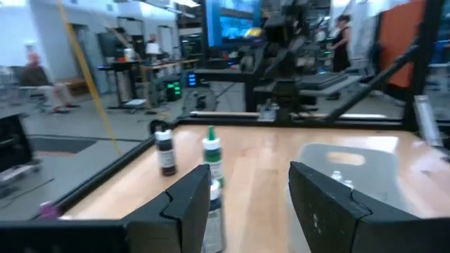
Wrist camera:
[request] whats the distance to the green bottle at (211, 143) from the gripper fingers
Options: 43.1 centimetres | 29.9 centimetres
[reply] 29.9 centimetres
